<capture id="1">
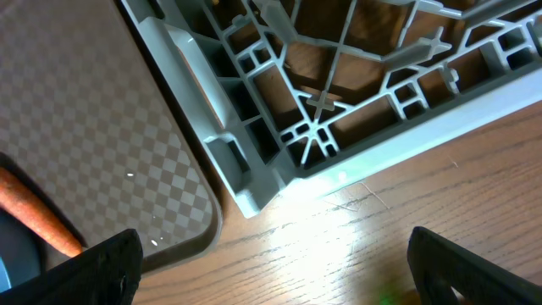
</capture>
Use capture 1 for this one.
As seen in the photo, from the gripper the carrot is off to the left.
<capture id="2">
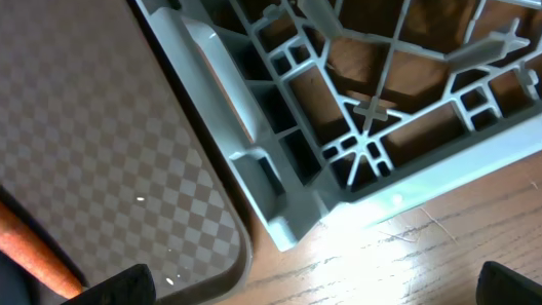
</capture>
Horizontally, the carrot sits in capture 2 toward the left.
